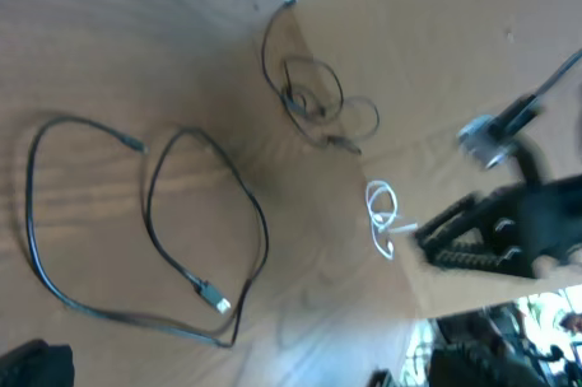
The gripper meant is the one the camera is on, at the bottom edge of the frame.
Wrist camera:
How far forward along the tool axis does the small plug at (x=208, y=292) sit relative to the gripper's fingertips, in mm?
Roughly 280 millimetres.
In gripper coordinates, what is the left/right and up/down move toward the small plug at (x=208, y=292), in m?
0.049 metres to the left, then 0.181 metres down.
